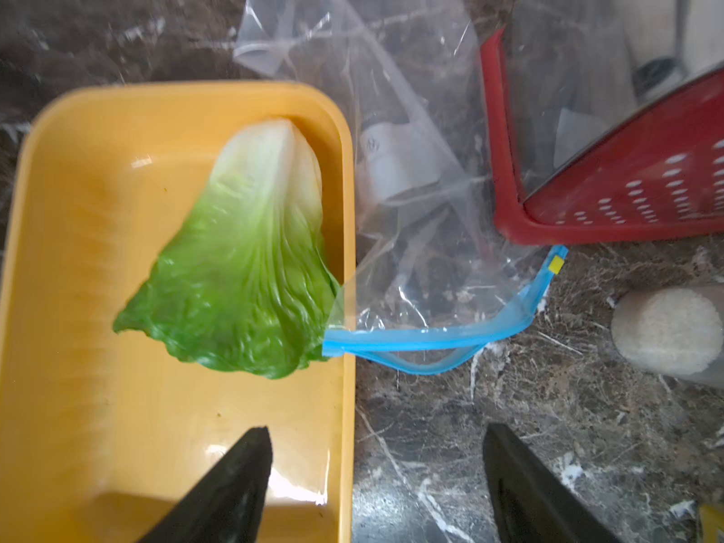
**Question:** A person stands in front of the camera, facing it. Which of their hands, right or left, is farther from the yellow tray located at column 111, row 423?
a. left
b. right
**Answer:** a

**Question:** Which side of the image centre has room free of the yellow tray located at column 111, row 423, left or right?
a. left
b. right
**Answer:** b

